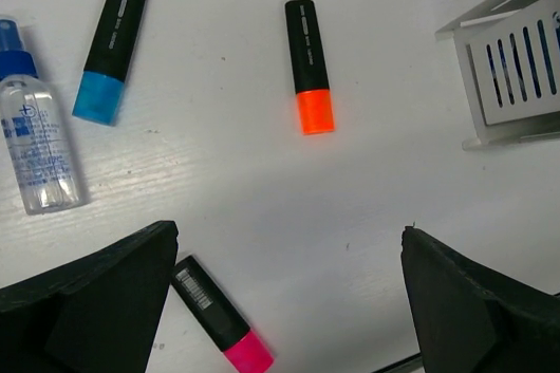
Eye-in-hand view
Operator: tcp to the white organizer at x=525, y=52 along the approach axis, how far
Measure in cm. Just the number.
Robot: 17.4
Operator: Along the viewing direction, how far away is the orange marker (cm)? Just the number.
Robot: 31.8
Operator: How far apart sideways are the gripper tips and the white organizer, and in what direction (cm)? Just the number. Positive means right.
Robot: 15.9
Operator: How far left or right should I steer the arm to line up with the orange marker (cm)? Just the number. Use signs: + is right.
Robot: 1.1
